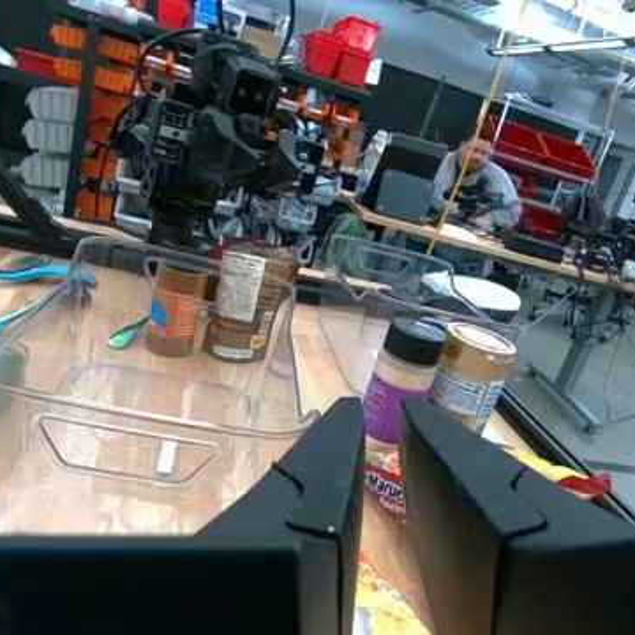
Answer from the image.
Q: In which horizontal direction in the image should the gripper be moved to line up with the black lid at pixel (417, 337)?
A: Right
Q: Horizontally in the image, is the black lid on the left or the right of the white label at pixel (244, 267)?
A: Right
